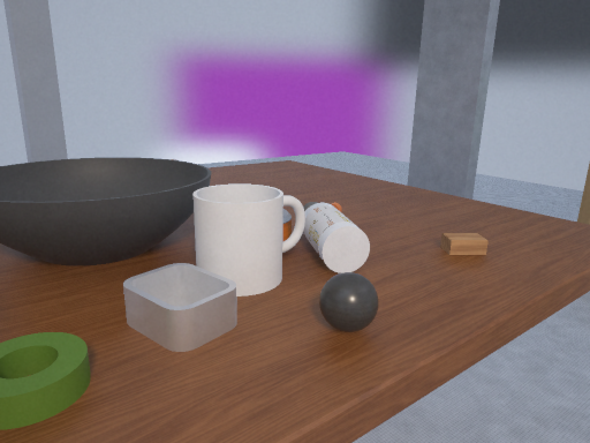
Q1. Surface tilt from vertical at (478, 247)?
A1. about 0 deg

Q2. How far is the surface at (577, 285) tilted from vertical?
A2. about 1 deg

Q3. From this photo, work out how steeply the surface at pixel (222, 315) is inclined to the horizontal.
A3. about 90 deg

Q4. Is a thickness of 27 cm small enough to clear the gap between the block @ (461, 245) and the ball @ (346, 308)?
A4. no

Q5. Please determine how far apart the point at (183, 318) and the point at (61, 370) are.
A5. about 7 cm

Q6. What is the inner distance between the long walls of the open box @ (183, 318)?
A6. about 5 cm

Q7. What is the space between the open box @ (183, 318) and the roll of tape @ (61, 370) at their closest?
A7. about 4 cm

